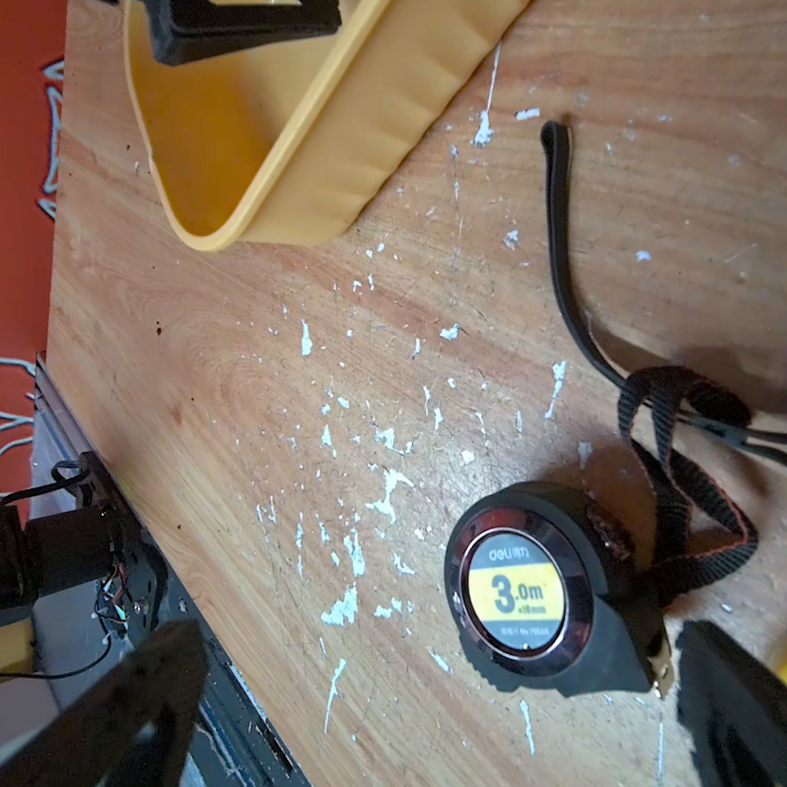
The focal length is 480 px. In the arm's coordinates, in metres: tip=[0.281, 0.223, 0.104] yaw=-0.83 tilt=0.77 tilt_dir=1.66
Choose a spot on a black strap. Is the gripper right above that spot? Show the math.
Black strap: at (689, 561)
Going straight down, the gripper lands at: (568, 560)
Offset right in the picture ≈ 0.026 m
Offset up in the picture ≈ -0.002 m
Picture right, in the arm's axes = (cos(yaw), sin(yaw)) = (cos(-0.83), sin(-0.83)) = (0.675, -0.738)
Picture up, in the arm's axes = (-sin(yaw), cos(yaw)) = (0.738, 0.675)
Move = offset right · picture right + offset up · picture up = 0.026 · (0.675, -0.738) + (-0.002) · (0.738, 0.675) = (0.016, -0.021) m
New position = tip + move = (0.281, 0.223) + (0.016, -0.021) = (0.297, 0.202) m
Distance to move = √(0.016² + (-0.021)²) = 0.026 m
Lined up (within 0.02 m)? 0.026 ≥ 0.02, so no
